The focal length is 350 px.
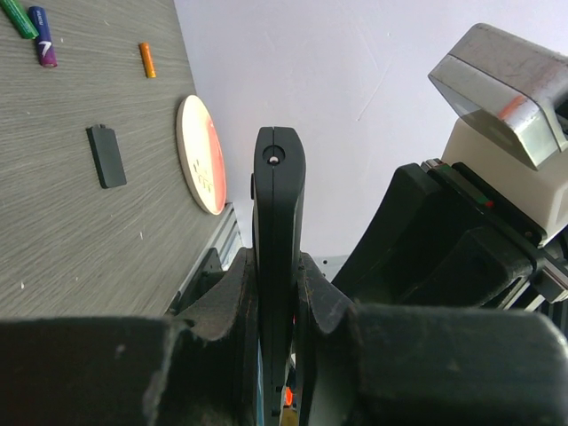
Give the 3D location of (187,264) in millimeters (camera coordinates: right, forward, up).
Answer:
(-137, 492, -69)

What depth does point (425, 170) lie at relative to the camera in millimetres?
160

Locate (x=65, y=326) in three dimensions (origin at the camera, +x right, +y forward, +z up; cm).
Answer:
(-2.1, 3.4, -1.1)

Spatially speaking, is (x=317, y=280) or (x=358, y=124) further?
(x=358, y=124)

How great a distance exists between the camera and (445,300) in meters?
0.137

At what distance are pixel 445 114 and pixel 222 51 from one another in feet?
1.518

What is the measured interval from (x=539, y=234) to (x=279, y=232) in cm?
10.9

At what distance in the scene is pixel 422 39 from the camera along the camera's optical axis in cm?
65.5

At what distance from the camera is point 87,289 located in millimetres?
280

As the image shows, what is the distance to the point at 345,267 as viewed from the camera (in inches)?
7.17

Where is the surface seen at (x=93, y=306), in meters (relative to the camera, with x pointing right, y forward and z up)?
(-0.157, 0.284, -0.075)

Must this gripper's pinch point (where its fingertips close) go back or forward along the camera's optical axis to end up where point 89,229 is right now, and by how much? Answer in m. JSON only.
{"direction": "forward", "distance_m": 0.144}

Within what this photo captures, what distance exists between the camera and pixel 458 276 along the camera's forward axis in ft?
0.436

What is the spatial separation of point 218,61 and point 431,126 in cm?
45.0

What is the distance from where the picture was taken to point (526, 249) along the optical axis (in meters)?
0.125

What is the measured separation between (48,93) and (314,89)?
0.514m

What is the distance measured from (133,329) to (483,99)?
11.5 centimetres

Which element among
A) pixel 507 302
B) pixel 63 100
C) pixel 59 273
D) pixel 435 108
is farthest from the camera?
pixel 435 108

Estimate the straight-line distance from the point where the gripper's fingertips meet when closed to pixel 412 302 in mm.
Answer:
62

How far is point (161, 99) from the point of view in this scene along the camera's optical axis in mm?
486

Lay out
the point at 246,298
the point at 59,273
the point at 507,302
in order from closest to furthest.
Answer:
the point at 246,298 → the point at 507,302 → the point at 59,273

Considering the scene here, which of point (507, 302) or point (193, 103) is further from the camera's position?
point (193, 103)

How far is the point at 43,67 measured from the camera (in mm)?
269

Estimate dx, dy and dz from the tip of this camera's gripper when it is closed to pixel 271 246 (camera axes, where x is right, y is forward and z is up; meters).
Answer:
(0.000, -0.058, 0.010)

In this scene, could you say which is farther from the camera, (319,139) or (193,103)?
(319,139)

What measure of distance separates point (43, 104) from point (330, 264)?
357 mm

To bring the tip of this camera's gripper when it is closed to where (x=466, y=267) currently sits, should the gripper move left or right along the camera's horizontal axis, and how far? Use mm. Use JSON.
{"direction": "right", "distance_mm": 72}
